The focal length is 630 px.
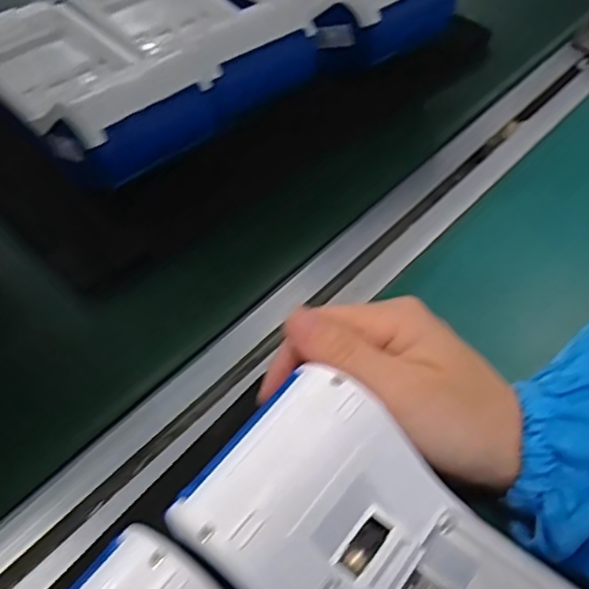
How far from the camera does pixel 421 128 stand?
527 mm

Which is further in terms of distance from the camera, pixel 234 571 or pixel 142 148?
pixel 142 148

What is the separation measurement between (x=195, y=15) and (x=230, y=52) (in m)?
0.12

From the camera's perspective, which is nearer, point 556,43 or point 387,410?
point 387,410

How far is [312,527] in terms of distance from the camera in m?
0.19

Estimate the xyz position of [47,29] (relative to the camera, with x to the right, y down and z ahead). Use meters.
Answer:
(-0.164, -0.174, 0.435)

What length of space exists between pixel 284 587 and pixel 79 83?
0.34 meters

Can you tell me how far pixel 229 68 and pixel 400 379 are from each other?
0.714ft

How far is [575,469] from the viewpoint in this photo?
0.713 ft

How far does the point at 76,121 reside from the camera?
0.32m

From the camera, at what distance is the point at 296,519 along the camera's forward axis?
191 mm

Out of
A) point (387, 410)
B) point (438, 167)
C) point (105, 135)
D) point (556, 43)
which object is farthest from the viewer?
point (438, 167)

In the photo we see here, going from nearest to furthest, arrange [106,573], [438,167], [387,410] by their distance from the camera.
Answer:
1. [106,573]
2. [387,410]
3. [438,167]

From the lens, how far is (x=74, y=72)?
1.355ft

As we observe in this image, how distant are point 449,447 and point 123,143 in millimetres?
220

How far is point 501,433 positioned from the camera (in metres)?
0.23

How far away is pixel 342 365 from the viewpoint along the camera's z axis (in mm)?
227

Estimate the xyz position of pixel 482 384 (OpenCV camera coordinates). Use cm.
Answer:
(7.1, 3.4, 23.5)

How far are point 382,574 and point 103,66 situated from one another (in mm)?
357

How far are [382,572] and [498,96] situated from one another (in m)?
0.41

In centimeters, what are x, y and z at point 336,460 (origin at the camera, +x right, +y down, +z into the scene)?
(1.4, 5.5, 20.3)

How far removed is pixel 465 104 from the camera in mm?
510

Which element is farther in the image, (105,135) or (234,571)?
(105,135)
